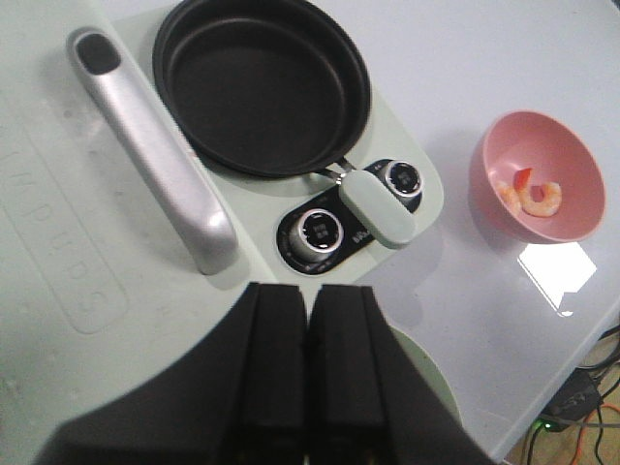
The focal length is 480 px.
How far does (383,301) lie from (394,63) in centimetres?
26.5

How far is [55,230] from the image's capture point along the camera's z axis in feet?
0.781

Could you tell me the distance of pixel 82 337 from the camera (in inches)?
9.00

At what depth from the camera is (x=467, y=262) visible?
45.3 centimetres

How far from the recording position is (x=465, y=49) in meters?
0.567

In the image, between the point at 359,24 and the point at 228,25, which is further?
the point at 359,24

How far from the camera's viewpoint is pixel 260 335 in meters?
0.092

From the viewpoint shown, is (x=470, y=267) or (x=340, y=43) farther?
(x=470, y=267)

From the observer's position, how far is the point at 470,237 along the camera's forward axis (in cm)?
46.5

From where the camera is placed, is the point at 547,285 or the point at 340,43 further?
the point at 547,285

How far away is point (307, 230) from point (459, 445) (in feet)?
0.837

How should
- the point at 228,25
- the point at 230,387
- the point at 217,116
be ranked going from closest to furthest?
the point at 230,387
the point at 217,116
the point at 228,25

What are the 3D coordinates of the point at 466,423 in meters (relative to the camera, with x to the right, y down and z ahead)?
(0.126, 0.171, 0.391)

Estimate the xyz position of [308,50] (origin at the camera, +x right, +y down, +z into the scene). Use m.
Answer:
(-0.002, -0.137, 0.405)

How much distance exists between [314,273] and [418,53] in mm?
326

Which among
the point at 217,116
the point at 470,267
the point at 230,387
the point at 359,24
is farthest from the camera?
the point at 359,24

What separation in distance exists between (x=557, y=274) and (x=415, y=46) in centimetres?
28.8

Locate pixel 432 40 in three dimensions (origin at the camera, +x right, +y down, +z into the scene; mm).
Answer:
(141, -199, 555)

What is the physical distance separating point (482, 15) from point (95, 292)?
1.852 feet

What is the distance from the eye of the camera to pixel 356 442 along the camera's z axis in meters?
0.069

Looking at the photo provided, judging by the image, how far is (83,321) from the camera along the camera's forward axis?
230 millimetres

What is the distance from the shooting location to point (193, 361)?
0.265 ft

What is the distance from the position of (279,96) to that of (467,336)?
26.3 cm
